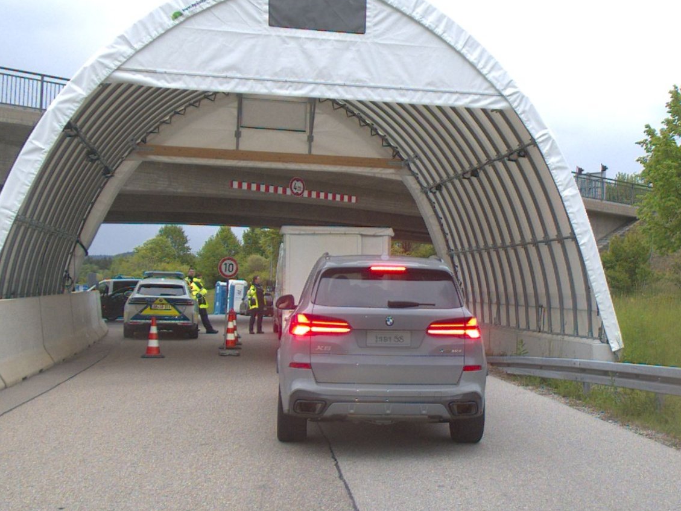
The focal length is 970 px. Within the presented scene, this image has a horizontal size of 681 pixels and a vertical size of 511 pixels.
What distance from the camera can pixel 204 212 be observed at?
4377cm

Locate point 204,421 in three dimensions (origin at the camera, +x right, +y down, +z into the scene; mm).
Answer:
(-1450, 1697, 10574)

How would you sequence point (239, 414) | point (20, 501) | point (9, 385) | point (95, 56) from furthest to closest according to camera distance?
point (95, 56) → point (9, 385) → point (239, 414) → point (20, 501)

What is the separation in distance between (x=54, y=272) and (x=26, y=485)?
16.3 m

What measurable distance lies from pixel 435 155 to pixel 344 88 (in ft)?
25.6

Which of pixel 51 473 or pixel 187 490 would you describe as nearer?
pixel 187 490

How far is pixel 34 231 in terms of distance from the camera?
18.9 meters

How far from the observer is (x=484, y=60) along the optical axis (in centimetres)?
1654

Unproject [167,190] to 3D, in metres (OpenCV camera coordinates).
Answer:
(-6.31, -2.27, 36.51)

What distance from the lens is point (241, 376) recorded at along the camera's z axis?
1568 cm

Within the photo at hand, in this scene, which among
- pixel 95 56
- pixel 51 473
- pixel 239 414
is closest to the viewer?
pixel 51 473

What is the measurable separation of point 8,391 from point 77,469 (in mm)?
5975

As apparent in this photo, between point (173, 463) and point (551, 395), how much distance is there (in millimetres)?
7011

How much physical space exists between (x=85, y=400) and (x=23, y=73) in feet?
71.2

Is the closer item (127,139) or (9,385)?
(9,385)

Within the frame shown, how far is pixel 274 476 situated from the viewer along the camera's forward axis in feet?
25.1

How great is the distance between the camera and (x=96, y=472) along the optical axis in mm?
7834

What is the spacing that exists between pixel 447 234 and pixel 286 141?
4.98 meters

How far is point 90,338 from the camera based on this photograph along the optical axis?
2228 cm

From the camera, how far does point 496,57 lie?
16.6 meters

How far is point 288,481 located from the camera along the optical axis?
7567 millimetres

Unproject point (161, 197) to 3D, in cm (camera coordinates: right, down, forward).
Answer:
(-751, -232, 4188)
